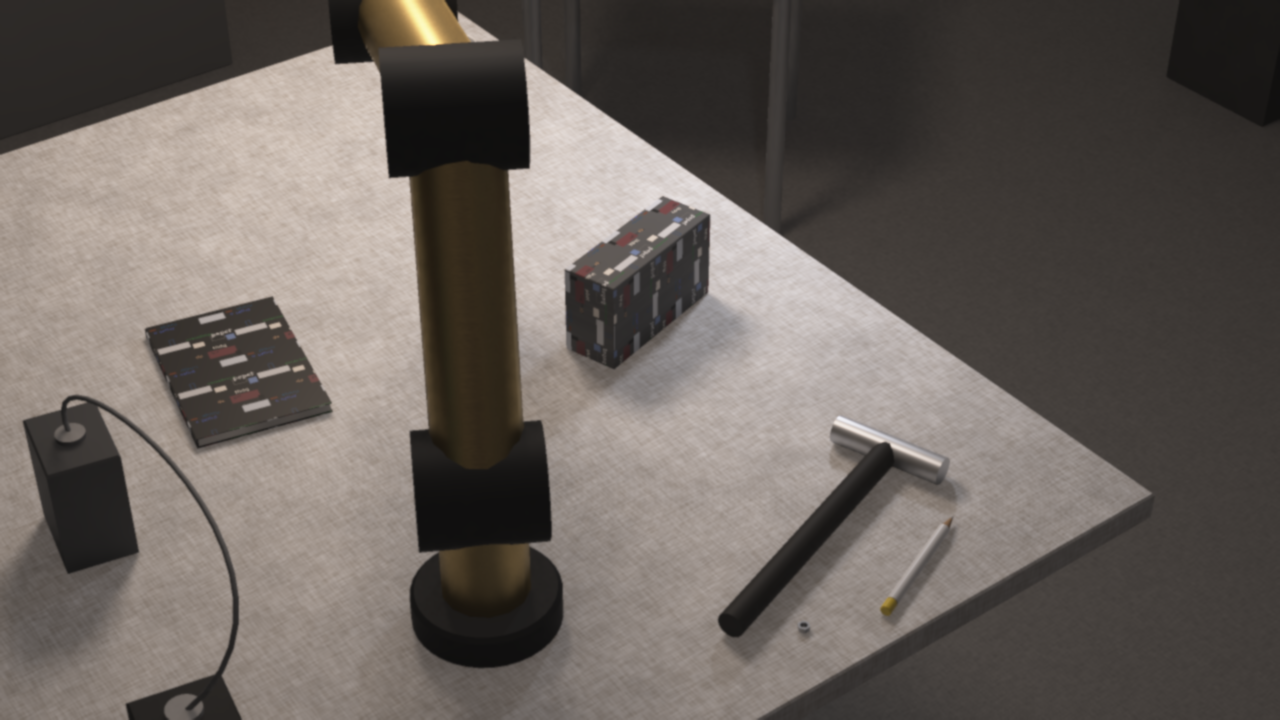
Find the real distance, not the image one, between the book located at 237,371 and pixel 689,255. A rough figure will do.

About 0.5 meters, straight-line.

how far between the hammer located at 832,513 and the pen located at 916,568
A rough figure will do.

approx 0.1 meters

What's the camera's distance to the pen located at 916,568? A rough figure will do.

1.8 meters or so.

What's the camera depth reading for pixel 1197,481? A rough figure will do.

Approximately 2.9 meters.

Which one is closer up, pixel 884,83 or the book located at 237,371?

The book located at 237,371 is in front.

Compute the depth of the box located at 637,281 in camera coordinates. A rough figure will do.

2.0 meters from the camera.

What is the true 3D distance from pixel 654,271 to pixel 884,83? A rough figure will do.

The distance is about 1.8 meters.

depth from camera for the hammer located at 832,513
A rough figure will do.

Estimated at 1.8 meters.

